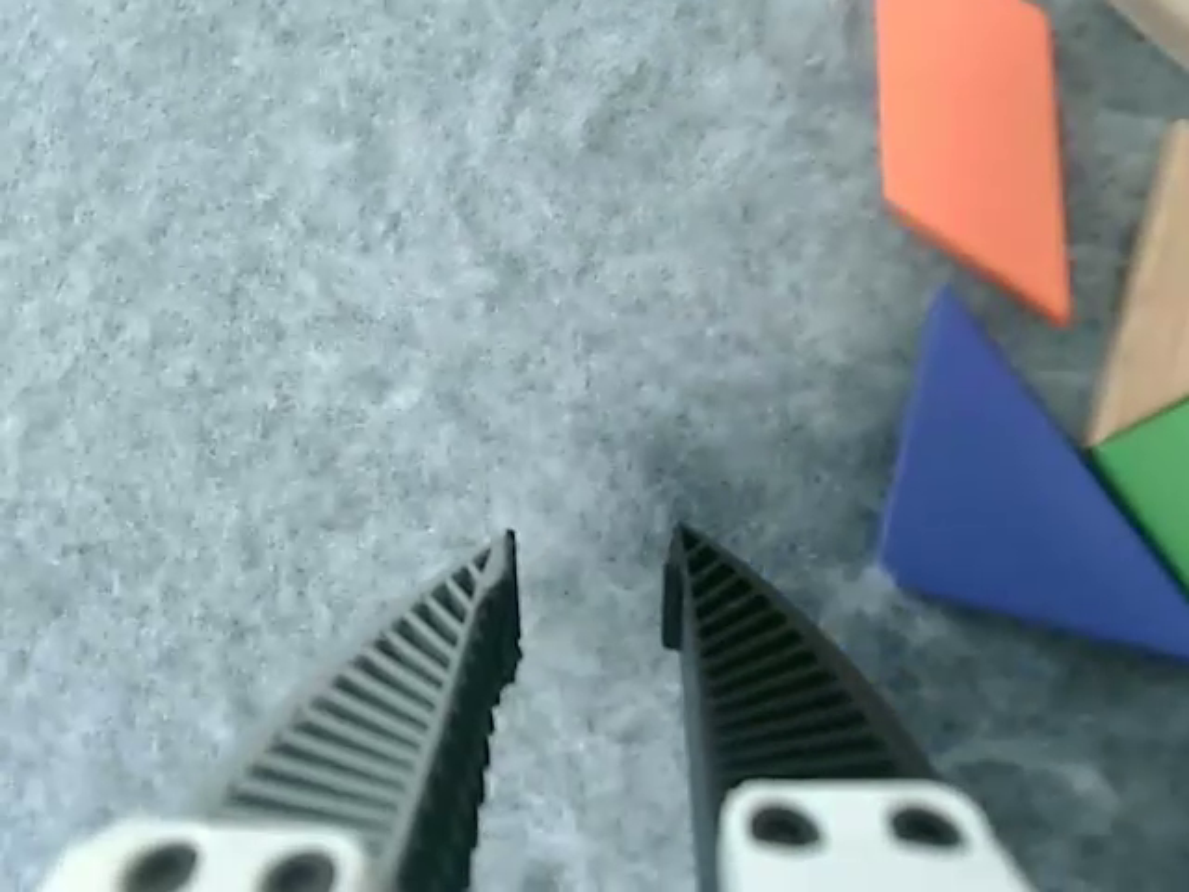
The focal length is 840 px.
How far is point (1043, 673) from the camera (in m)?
0.123
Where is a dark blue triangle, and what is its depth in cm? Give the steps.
Position in the image: (1013, 504)
Endpoints: (917, 591), (1085, 459)
Size in pixels = √((1085 − 917)² + (591 − 459)²) = 214 px
Actual size ≈ 3.0 cm
Distance = focal length × actual size ÷ size in pixels = 840 × 3.0 ÷ 214 = 11.8 cm
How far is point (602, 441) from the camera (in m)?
0.153
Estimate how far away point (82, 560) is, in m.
0.198
